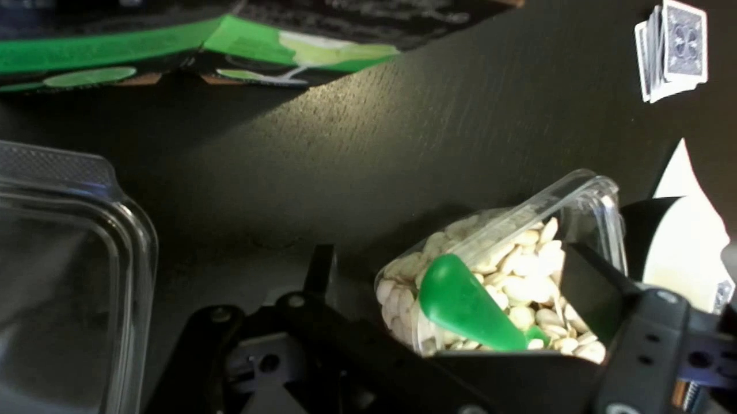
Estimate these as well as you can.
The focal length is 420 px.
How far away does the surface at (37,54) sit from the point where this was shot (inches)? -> About 3.7 inches
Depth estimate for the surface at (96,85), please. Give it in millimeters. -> About 143 millimeters
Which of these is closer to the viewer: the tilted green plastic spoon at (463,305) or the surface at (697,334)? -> The surface at (697,334)
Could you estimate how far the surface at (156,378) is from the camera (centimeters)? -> About 16.7 centimeters
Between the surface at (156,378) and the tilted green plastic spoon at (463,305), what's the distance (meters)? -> About 0.126 meters
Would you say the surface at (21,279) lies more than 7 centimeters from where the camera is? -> Yes
